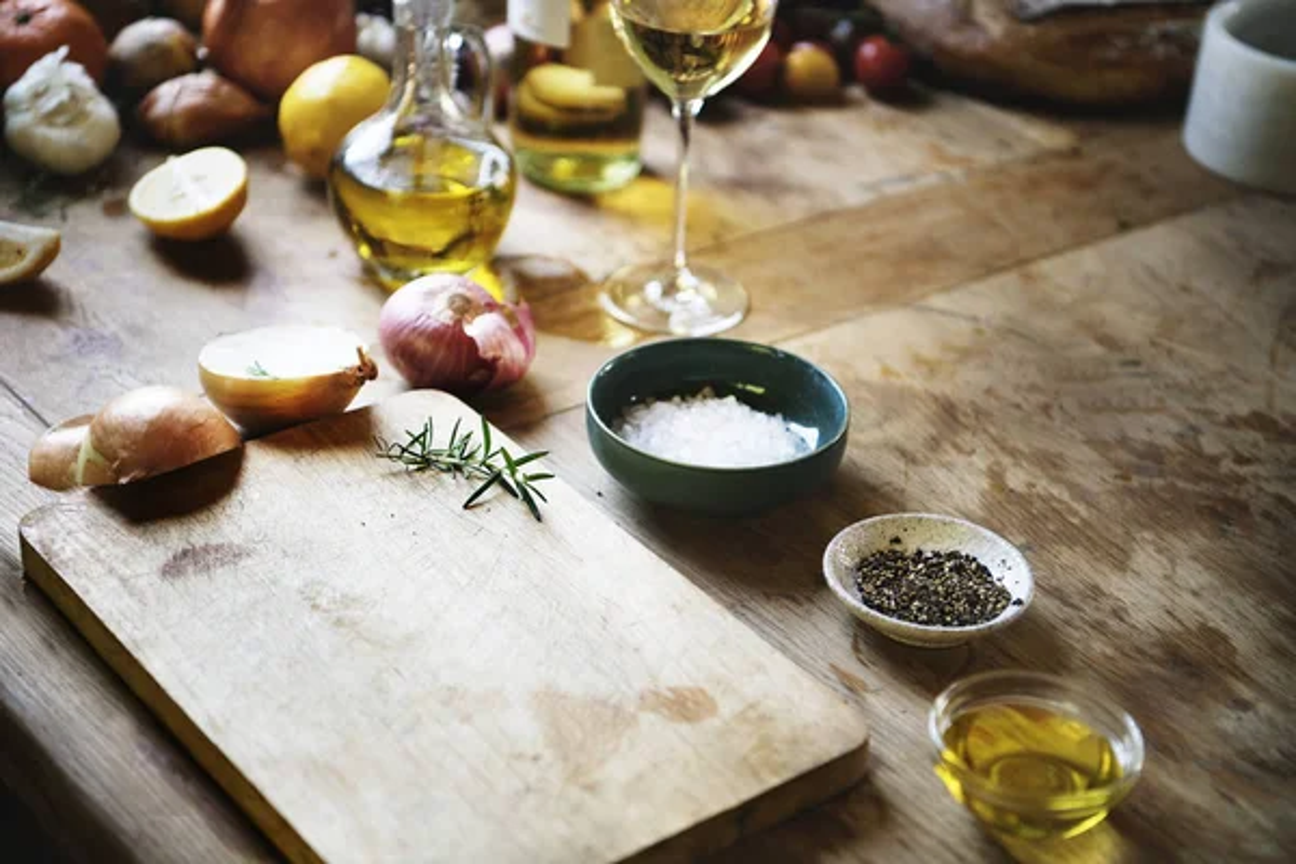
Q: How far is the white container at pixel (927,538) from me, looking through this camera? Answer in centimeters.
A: 95.8
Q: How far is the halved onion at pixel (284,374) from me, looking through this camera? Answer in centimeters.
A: 100.8
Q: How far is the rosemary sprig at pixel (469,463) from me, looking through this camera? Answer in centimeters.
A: 97.6
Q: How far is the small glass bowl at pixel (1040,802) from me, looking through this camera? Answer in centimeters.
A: 81.3
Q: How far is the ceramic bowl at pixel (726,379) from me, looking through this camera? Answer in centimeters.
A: 105.2
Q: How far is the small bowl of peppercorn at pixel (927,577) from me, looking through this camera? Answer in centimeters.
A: 93.8
